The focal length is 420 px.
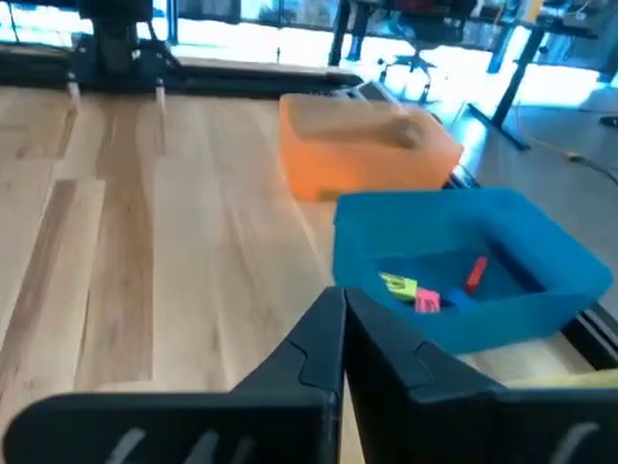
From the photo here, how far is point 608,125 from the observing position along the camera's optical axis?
3.728 m

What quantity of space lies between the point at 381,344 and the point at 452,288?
312 mm

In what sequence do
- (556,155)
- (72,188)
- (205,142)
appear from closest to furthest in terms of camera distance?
(72,188), (205,142), (556,155)

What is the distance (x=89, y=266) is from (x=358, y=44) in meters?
3.628

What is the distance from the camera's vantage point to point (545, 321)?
0.305 meters

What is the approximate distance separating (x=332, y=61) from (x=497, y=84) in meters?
1.829

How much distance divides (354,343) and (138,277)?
266mm

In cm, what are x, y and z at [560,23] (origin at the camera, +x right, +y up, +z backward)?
(152.1, 125.8, -251.2)

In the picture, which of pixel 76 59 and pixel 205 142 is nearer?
pixel 205 142

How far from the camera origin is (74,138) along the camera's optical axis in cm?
45.3

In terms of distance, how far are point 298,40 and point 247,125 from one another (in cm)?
307.9

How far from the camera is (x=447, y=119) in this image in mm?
3195

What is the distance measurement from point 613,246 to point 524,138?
125.5 centimetres

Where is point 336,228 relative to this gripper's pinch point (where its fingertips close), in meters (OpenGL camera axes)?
(0.011, 0.022, -0.218)

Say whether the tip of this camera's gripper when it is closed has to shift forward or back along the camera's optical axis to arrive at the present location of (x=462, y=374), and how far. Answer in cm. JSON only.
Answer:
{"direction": "back", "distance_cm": 4.6}

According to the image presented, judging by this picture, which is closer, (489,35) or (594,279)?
(594,279)

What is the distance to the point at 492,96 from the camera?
3.715 meters

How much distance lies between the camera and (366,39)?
3.530 m

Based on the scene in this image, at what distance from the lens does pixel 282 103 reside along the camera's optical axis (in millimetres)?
465

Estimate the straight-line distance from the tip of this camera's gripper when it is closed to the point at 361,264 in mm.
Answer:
179

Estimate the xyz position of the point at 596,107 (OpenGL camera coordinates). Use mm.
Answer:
(2762, 1193, -3987)

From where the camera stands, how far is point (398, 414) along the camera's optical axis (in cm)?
6.3

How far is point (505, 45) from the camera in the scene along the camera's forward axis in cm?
372.2

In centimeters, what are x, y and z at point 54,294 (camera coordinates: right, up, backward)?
(-17.8, -4.4, -28.9)

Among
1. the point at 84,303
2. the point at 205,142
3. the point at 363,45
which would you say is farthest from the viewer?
the point at 363,45

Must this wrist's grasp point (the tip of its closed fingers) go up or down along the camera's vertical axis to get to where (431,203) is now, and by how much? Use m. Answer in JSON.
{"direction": "up", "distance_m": 0.044}

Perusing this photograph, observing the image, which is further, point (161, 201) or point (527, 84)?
point (527, 84)
